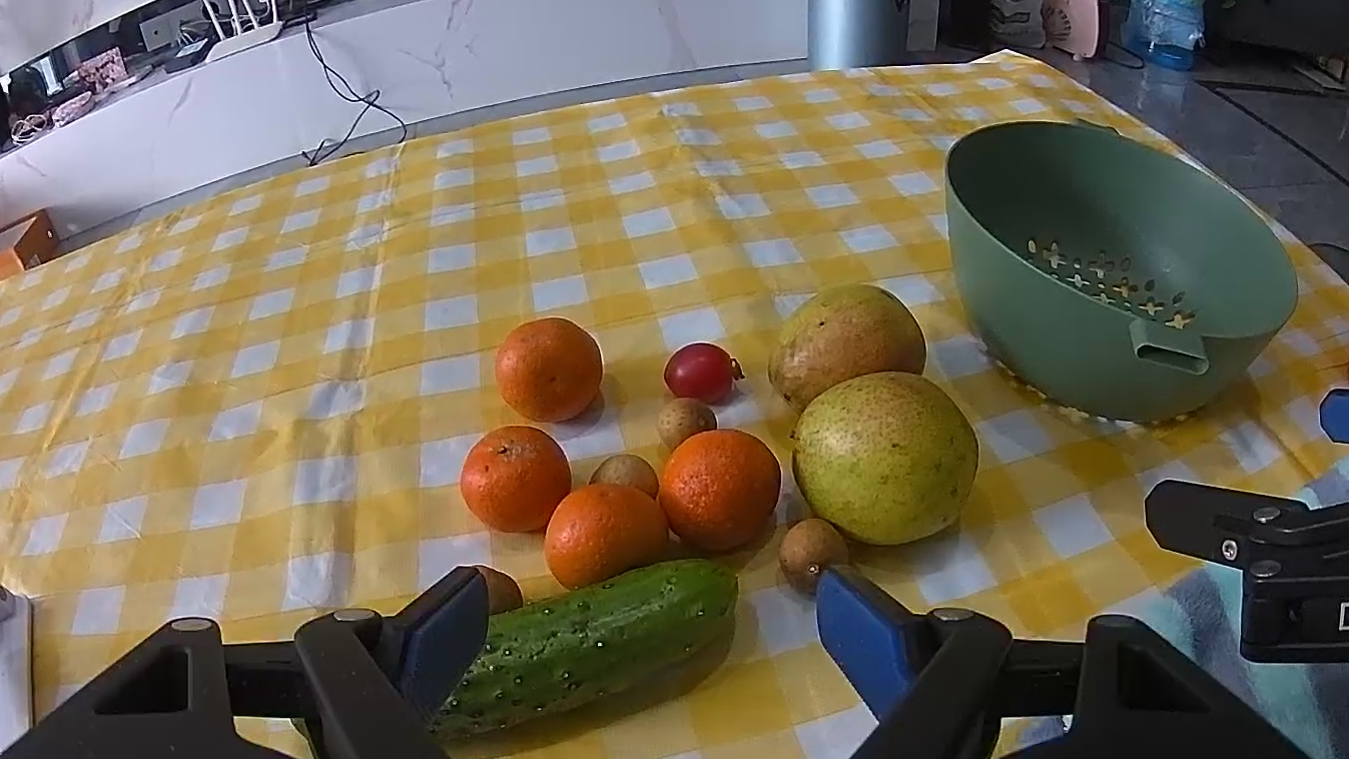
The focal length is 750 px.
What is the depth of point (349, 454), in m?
0.337
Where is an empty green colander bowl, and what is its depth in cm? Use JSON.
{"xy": [1119, 265], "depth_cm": 38.9}
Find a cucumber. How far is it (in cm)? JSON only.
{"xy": [593, 648], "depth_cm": 22.5}
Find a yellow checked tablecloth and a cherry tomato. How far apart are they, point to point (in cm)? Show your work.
Yellow checked tablecloth: at (267, 295), depth ≈ 44.9 cm
Cherry tomato: at (700, 372), depth ≈ 33.4 cm
Offset across the image ≈ 28.3 cm
Depth offset = 44.9 - 33.4 = 11.5 cm
Distance = √(offset across the image² + depth offset²) = √(28.3² + 11.5²) = 30.5 cm
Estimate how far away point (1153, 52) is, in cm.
187.5
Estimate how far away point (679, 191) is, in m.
0.486
